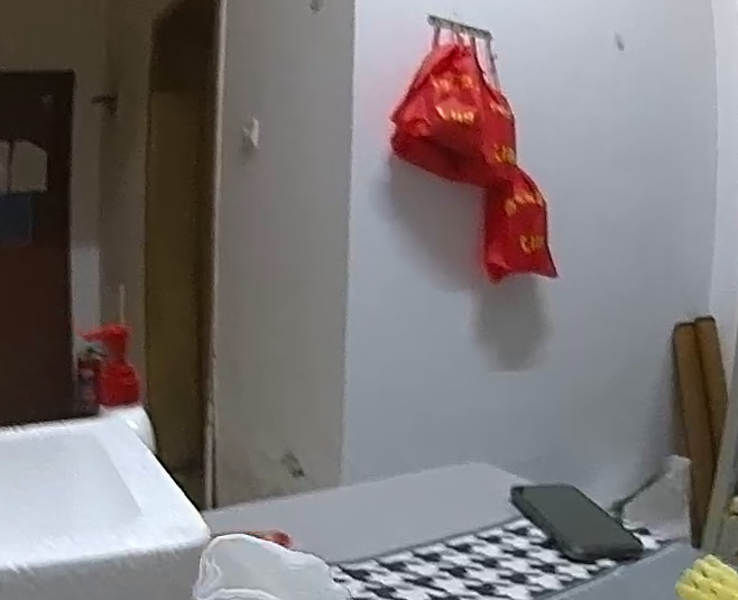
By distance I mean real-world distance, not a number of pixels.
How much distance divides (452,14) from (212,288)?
1.179 metres

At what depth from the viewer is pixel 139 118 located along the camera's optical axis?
298.4 cm

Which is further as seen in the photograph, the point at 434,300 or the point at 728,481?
the point at 434,300

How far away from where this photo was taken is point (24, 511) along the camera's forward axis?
30.4 centimetres

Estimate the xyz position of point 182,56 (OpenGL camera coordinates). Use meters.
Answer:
(-0.760, 1.075, -2.768)

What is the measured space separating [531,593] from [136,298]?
2.860 metres

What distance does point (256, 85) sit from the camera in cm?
197.6

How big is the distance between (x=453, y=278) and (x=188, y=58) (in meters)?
1.684

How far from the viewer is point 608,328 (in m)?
2.100

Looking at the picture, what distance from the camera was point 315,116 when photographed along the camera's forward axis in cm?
168.7

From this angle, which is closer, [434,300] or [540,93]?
[434,300]

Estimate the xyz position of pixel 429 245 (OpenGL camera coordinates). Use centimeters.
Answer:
(14.5, 13.6, -168.3)

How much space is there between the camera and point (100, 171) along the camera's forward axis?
371.5cm

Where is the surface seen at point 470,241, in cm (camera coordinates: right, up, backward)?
(25.7, 15.3, -175.3)

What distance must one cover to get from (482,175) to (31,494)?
1.480m

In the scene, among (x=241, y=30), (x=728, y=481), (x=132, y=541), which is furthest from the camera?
(x=241, y=30)

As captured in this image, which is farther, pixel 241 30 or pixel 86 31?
pixel 86 31

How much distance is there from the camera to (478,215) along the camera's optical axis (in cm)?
176.1

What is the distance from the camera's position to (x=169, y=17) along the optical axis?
2.641 meters

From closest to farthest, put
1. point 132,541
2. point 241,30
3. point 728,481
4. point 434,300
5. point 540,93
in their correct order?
point 132,541, point 728,481, point 434,300, point 540,93, point 241,30

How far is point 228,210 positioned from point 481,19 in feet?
3.197

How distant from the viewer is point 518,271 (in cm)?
174.1

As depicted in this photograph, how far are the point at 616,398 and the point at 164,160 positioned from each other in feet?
6.604
